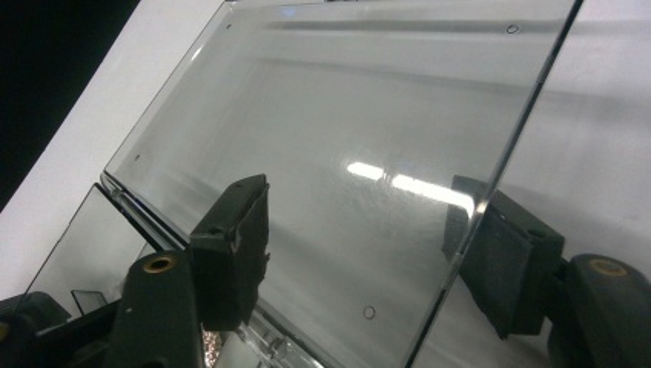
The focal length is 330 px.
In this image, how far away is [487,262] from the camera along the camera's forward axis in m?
0.08

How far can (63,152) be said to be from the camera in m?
0.35

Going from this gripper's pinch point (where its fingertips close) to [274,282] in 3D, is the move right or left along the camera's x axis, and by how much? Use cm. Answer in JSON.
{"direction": "left", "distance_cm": 3.1}

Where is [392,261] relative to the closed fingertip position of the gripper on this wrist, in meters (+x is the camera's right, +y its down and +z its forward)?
(0.016, 0.022, 0.011)

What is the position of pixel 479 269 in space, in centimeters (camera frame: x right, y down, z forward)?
(3.7, 2.0, 7.9)

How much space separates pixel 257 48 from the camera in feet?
0.76

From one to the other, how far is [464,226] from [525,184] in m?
0.03

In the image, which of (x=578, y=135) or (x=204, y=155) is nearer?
(x=578, y=135)

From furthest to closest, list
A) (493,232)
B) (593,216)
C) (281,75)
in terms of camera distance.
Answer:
(281,75)
(593,216)
(493,232)

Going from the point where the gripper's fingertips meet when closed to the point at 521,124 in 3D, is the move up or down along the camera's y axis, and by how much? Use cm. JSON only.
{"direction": "up", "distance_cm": 2.8}

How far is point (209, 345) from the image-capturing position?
139 mm

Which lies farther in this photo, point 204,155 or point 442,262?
point 204,155

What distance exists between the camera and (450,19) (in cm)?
15.3

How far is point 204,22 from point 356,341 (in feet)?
0.95

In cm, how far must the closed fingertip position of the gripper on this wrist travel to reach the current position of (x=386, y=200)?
2.7

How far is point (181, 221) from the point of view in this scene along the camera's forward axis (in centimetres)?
19.8

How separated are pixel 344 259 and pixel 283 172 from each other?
5.9 cm

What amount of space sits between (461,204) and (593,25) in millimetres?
83

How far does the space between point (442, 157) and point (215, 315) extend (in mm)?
98

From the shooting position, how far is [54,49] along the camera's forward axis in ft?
1.45

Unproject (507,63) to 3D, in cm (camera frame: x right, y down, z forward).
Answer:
(7.2, -4.7, 13.0)

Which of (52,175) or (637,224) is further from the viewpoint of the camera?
(52,175)

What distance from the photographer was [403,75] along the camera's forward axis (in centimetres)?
15.5

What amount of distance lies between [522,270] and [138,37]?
16.93 inches

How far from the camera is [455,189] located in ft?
0.40

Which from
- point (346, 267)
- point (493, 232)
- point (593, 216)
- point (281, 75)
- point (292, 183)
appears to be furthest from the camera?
point (281, 75)

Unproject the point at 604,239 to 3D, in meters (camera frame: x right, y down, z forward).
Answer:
(0.080, 0.016, 0.095)
